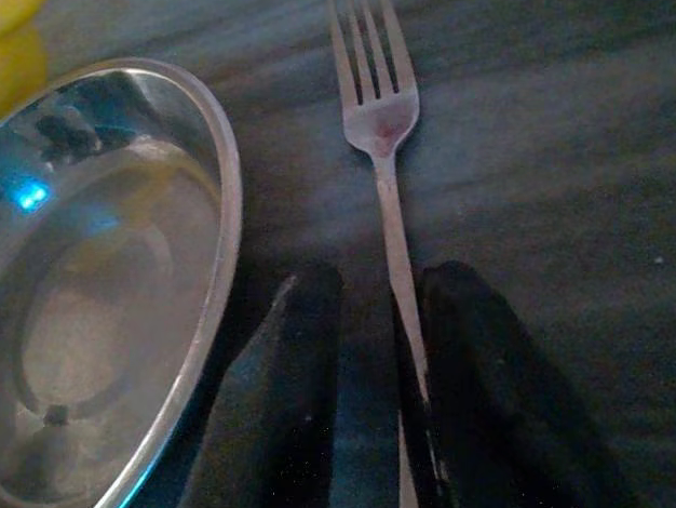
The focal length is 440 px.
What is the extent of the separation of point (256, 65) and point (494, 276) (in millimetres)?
108

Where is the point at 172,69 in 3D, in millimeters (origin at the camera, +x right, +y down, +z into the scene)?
(-50, -56, 132)

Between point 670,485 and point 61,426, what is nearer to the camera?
point 670,485

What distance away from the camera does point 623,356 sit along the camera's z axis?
0.082 m

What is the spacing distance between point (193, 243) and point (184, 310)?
0.069ft

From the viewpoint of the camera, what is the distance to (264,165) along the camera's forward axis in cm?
13.1

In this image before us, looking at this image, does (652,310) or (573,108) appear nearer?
(652,310)

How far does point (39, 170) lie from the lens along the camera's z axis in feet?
0.531

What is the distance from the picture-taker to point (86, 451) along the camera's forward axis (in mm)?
119

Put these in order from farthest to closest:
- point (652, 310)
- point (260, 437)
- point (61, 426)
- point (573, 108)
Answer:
point (61, 426) > point (573, 108) > point (652, 310) > point (260, 437)

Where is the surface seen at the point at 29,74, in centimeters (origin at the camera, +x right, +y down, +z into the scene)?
(-13.2, -7.7, 18.5)

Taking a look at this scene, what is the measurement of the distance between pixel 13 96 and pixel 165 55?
0.224 feet

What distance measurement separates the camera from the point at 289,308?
0.077 metres

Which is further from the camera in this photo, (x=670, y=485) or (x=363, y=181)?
(x=363, y=181)

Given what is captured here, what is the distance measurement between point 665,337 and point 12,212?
0.202 meters

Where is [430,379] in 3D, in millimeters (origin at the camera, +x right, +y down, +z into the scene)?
(18, 24, 86)

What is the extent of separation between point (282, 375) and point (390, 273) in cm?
4.6

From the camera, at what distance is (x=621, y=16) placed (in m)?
0.107

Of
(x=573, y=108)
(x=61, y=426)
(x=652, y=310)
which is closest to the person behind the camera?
(x=652, y=310)

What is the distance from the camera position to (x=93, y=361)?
13.1 centimetres

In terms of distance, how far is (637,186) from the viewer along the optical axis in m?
0.092

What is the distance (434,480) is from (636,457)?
3.5cm

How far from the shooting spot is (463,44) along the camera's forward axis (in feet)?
0.398
